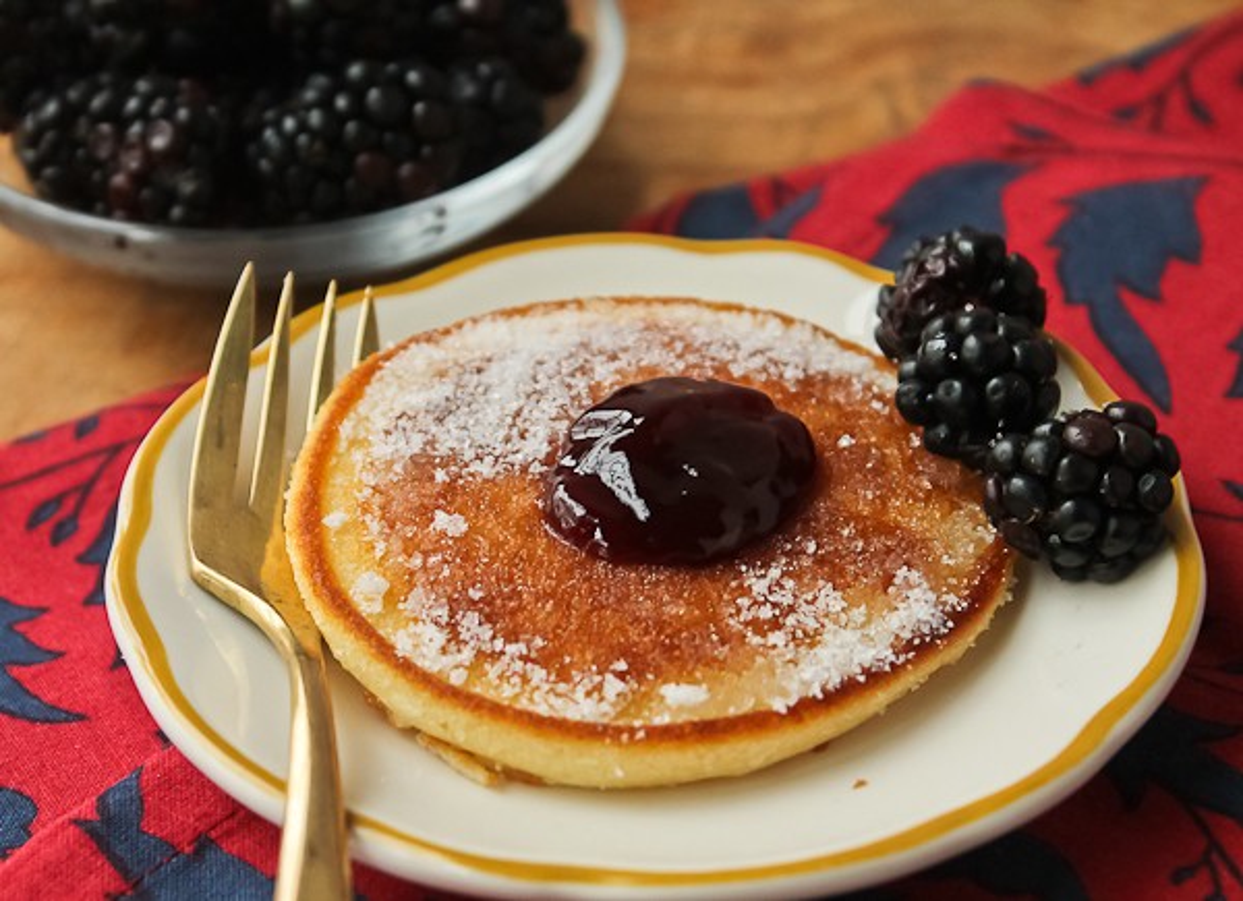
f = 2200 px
Input: Guess the length of the golden brown pancake near [591, 622].
Output: about 9.7 centimeters
Input: need distance the golden brown pancake near [591, 622] to the blackberry cluster near [1014, 411]
Output: about 6.8 centimeters
Input: In this picture, how far from the camera is the golden brown pancake near [591, 622]?
Output: about 28.9 centimeters
